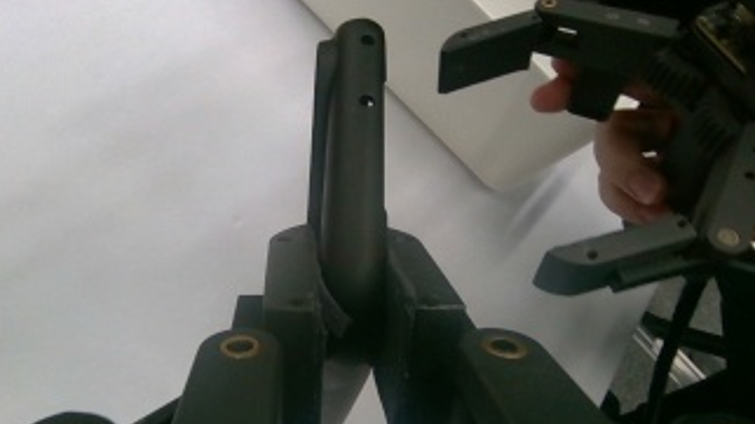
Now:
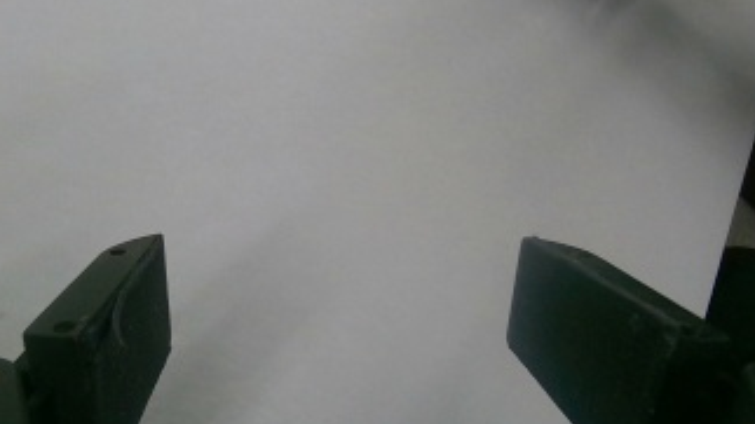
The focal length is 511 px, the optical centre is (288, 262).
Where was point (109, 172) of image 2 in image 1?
out of view
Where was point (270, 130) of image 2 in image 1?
hidden
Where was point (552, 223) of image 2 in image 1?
out of view
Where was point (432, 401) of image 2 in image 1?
out of view
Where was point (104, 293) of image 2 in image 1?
on the gripper
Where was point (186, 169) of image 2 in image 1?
out of view
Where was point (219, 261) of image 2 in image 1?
out of view
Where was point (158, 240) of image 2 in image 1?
on the gripper
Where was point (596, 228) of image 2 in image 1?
out of view
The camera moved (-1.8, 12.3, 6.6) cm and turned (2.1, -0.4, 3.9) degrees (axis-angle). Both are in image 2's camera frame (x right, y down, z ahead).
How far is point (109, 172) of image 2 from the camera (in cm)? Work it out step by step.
Match in image 1: out of view, so can't triangulate
Estimated depth ≈ 16.0 cm
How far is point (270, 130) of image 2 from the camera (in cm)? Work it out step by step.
Match in image 1: hidden, so can't triangulate
Estimated depth ≈ 18.8 cm
